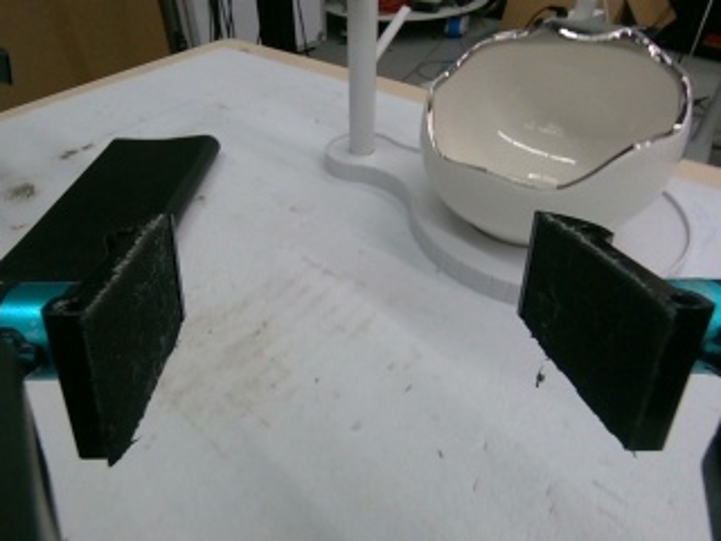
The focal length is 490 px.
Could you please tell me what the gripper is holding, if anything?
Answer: Nothing; the jaws are empty.
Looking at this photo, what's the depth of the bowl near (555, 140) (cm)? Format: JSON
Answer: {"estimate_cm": 31.8}
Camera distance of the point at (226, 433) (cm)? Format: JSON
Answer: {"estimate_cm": 21.7}
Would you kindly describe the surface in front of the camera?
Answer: It is a white tabletop with some dark smudges and small specks on it.
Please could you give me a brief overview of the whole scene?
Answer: Two black gripper jaws with teal fittings are open above a marked white tabletop. A white bowl with a wavy, silvery rim rests on a white base with an upright post, and a long black object lies on the left. Part of a floor and some cluttered items are visible in the background.
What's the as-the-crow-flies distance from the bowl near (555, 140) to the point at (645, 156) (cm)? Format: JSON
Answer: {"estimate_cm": 8.9}
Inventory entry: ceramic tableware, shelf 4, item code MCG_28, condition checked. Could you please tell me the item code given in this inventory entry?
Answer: MCG_28
